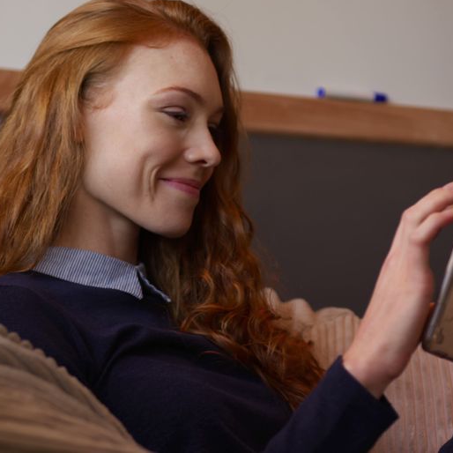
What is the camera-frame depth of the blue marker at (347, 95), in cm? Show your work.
Opposite edges: (315, 92), (389, 98)
Physical span across the line of sight ≈ 14.5 cm
Apparent span = sqrt((389 - 315)^2 + (98 - 92)^2) = 74 px
Focal length ≈ 950 px
Distance = focal length * physical span / apparent span = 950 * 14.5 / 74 = 186.1 cm
